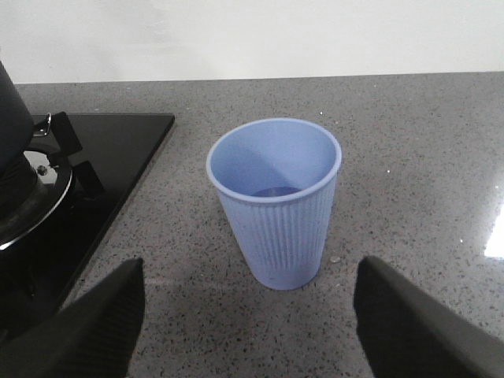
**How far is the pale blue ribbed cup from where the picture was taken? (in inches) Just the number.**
11.2

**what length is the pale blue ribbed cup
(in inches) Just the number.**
4.5

